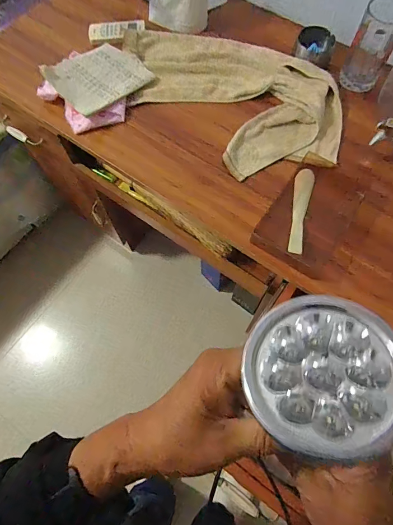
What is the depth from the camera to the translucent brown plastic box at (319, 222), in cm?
64.4
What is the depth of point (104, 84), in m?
0.72
